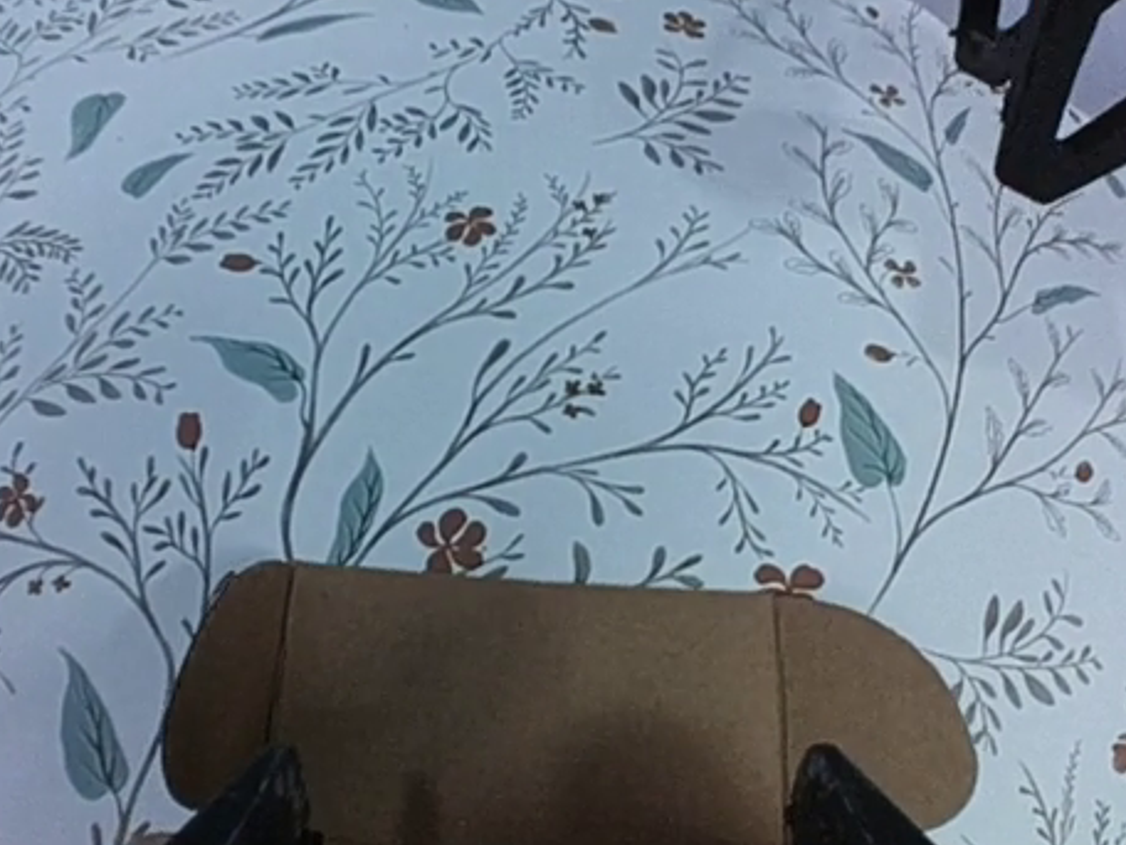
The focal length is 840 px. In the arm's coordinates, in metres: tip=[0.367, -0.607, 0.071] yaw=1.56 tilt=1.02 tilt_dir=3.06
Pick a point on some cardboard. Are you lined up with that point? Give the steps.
Cardboard: at (542, 762)
Where the gripper would land if lowered straight down: (513, 815)
Offset right in the image ≈ 0.006 m
Offset up in the image ≈ 0.011 m
Image right, in the arm's axes = (cos(yaw), sin(yaw)) = (cos(1.56), sin(1.56)) = (0.011, 1.000)
Image up, in the arm's axes = (-sin(yaw), cos(yaw)) = (-1.000, 0.011)
Move = offset right * image right + offset up * image up = 0.006 * (0.011, 1.000) + 0.011 * (-1.000, 0.011) = (-0.011, 0.006) m
Goal = tip + move = (0.367, -0.607) + (-0.011, 0.006) = (0.356, -0.601) m
Length of the move = sqrt((-0.011)^2 + 0.006^2) = 0.013 m
Lined up (within 0.02 m)? 0.013 < 0.02, so yes
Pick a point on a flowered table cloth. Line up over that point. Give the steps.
Flowered table cloth: at (371, 181)
Where the gripper would land if lowered straight down: (513, 815)
Offset right in the image ≈ -0.045 m
Offset up in the image ≈ 0.164 m
Image right, in the arm's axes = (cos(yaw), sin(yaw)) = (cos(1.56), sin(1.56)) = (0.011, 1.000)
Image up, in the arm's axes = (-sin(yaw), cos(yaw)) = (-1.000, 0.011)
Move = offset right * image right + offset up * image up = -0.045 * (0.011, 1.000) + 0.164 * (-1.000, 0.011) = (-0.164, -0.043) m
Goal = tip + move = (0.367, -0.607) + (-0.164, -0.043) = (0.203, -0.650) m
Length of the move = sqrt((-0.164)^2 + (-0.043)^2) = 0.170 m
Lined up before moving (within 0.02 m)? 0.170 >= 0.02, so no
